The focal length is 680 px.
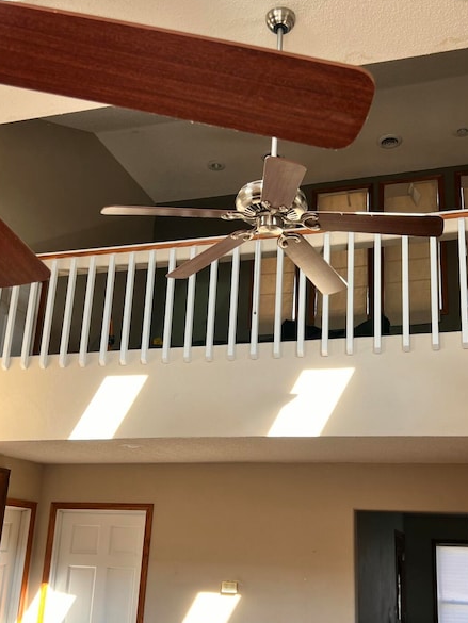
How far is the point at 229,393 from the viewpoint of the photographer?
4.06 metres

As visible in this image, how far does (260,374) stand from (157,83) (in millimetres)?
3000

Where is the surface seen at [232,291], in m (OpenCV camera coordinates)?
(-0.01, -0.12, 4.21)

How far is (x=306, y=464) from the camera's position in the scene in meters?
5.21

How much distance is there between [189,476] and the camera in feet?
18.0

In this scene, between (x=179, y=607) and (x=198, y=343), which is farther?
(x=198, y=343)

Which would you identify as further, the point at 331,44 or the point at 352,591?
the point at 352,591

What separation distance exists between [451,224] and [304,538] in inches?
103

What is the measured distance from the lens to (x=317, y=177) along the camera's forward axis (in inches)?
281

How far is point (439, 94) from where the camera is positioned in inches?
234

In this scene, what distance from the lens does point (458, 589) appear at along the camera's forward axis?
805cm

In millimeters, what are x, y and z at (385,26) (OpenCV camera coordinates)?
(580, -1088, 2632)

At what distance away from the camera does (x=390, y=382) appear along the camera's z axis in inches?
147

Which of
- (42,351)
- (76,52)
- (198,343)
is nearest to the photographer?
(76,52)

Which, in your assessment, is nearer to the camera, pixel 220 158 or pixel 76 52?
pixel 76 52

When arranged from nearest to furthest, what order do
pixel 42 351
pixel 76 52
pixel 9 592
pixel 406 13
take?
pixel 76 52, pixel 406 13, pixel 42 351, pixel 9 592

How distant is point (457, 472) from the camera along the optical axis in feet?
16.0

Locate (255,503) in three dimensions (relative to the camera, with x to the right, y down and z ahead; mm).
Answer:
(168, 1516, 5253)

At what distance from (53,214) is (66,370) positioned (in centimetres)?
220

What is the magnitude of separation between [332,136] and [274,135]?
0.10 m

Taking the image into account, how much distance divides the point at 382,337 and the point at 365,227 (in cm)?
132

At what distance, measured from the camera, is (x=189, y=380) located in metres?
4.17

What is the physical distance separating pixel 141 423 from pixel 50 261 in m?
1.38
